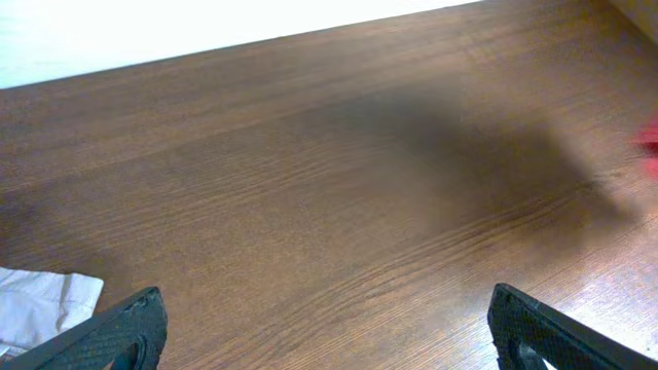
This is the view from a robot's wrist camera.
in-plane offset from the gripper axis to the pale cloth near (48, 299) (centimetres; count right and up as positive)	[-26, -16]
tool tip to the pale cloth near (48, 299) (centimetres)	34
